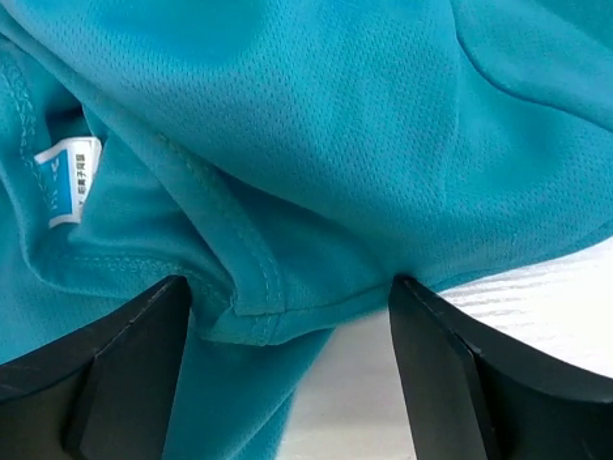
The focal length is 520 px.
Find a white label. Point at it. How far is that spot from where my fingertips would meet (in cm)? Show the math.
Where the fingertips would meet: pixel (287, 288), depth ≈ 14.9 cm
White label: pixel (67, 179), depth ≈ 15.2 cm
Ahead = object depth − fingertip depth = 15.2 − 14.9 = 0.3 cm
Right of the fingertips ≈ -6.5 cm
Down from the fingertips ≈ -3.2 cm
Total distance = √(ahead² + right² + down²) = √(0.3² + (-6.5)² + (-3.2)²) = 7.3 cm
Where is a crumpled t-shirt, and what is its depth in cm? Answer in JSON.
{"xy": [331, 88], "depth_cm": 11.7}
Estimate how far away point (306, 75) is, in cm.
11.5
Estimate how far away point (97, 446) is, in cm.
8.4
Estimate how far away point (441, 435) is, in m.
0.102
